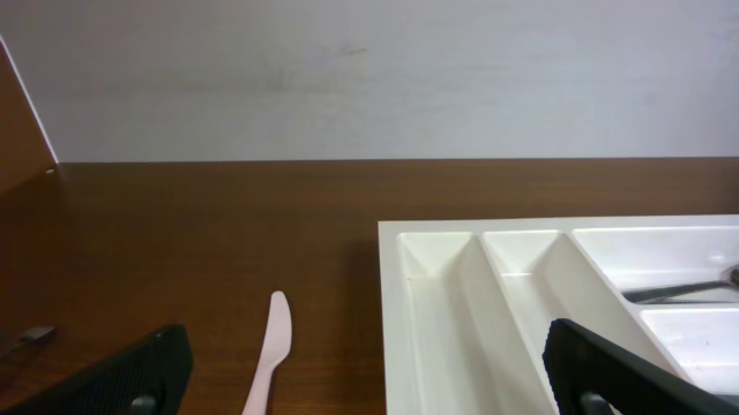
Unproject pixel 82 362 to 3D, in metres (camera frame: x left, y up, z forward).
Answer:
(0.223, -0.119, 0.287)

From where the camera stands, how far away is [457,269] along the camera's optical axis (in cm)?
36.0

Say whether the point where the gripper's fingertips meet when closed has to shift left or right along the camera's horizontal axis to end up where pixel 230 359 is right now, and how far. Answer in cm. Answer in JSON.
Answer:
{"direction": "left", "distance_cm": 10.7}

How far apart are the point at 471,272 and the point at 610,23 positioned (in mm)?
437

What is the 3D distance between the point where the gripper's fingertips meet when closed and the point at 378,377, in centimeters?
19.8

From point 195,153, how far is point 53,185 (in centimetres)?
20.4

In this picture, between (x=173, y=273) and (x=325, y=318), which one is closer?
(x=325, y=318)

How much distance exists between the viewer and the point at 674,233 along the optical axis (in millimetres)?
353

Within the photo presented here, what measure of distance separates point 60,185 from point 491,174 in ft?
2.12

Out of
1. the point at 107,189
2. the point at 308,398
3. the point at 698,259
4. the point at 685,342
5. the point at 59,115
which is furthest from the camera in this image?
the point at 59,115

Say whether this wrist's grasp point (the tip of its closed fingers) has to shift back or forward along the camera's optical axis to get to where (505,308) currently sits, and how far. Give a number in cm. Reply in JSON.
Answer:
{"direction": "forward", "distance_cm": 17.5}

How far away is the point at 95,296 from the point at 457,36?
1.753 feet

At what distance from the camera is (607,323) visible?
10.83 inches

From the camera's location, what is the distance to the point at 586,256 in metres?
0.32

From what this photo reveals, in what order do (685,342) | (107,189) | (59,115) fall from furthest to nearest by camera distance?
(59,115) → (107,189) → (685,342)

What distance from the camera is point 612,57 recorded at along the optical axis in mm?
539

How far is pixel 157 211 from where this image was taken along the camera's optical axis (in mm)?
483

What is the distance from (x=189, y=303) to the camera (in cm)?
33.9

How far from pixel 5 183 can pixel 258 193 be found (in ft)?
1.24

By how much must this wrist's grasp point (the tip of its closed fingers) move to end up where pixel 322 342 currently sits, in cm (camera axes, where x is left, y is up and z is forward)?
(3.8, -7.4, 20.5)

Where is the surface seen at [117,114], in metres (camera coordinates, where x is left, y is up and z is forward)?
(0.399, 0.148, 0.584)

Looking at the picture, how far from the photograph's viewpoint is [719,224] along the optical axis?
1.180ft

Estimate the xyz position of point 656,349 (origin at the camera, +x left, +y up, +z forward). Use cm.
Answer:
(-17.9, -8.9, 23.3)

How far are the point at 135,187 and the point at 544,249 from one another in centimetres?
55.1

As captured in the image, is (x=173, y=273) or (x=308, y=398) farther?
(x=173, y=273)

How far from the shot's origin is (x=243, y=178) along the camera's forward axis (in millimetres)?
564
